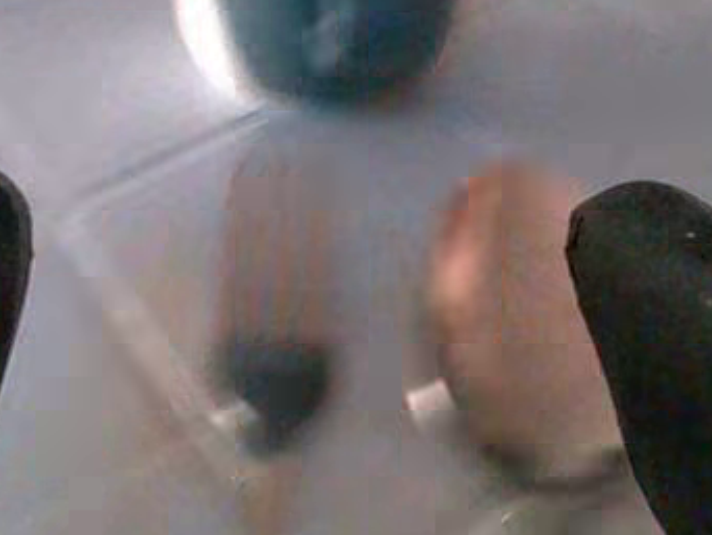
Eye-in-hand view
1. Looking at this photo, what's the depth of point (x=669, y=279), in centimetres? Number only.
8.4
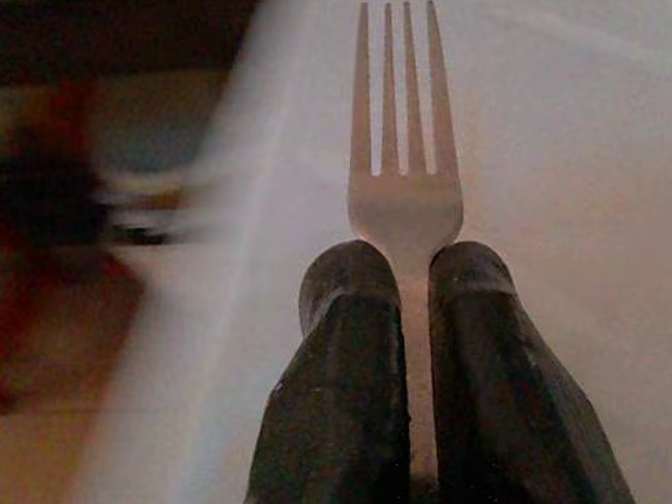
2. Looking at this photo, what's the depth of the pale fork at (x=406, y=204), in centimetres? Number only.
11.4
